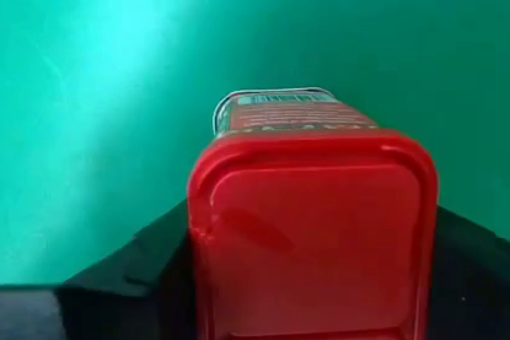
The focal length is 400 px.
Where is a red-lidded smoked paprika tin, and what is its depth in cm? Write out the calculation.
Pixel: (312, 185)
Edges: (189, 222), (434, 222)
Size in pixels = 434 - 189 = 245 px
Actual size ≈ 4.7 cm
Distance from the camera = focal length * actual size / size in pixels = 400 * 4.7 / 245 = 7.7 cm
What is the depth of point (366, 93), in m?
0.159
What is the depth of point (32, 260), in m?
0.164
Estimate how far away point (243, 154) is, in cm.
7.3
